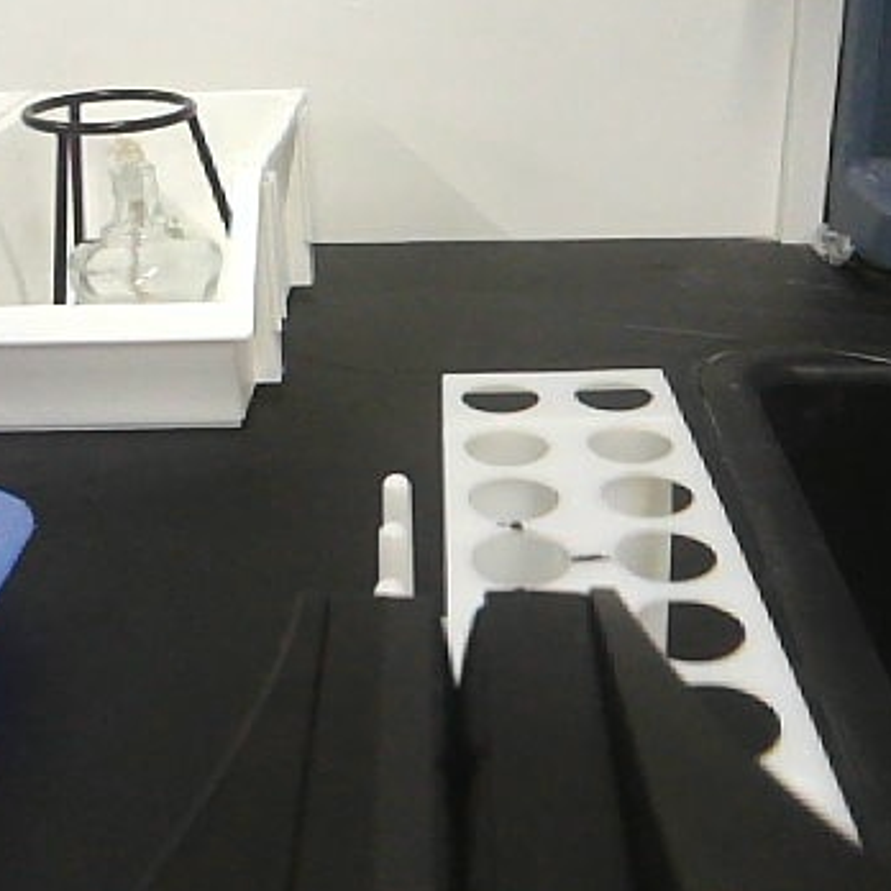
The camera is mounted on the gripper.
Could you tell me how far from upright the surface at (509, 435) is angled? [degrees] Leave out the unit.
86
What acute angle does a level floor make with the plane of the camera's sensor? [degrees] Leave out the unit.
62
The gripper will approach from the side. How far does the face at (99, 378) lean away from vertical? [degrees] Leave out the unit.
10
